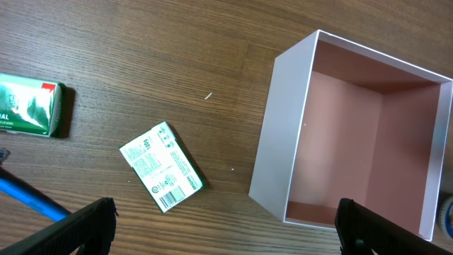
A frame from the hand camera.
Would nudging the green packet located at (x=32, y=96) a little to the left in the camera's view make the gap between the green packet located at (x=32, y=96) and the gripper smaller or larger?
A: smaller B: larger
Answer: B
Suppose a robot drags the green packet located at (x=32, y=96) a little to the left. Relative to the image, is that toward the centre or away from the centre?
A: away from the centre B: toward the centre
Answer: A
